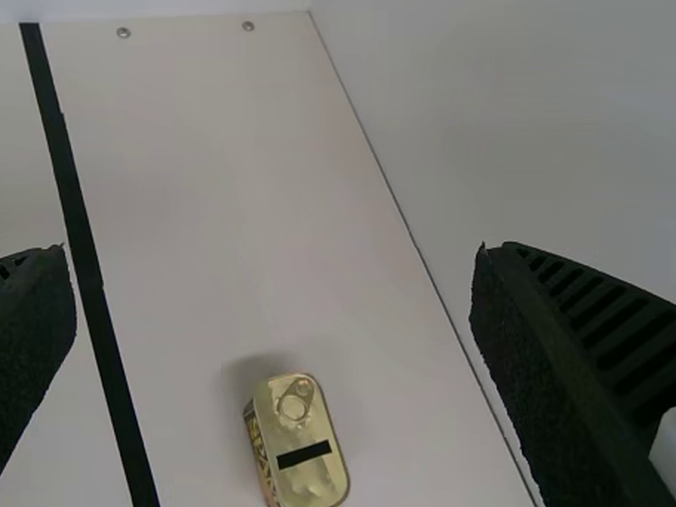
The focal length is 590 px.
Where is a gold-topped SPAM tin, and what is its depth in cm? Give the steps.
Location: (303, 472)
Opposite edges: (255, 458), (334, 433)
Apparent size = √((334 − 255)² + (458 − 433)²) = 83 px
True size ≈ 6.2 cm
Depth = focal length × true size ÷ apparent size = 590 × 6.2 ÷ 83 = 44.1 cm
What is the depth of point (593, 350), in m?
0.080
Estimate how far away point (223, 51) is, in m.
0.643
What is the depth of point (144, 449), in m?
0.439
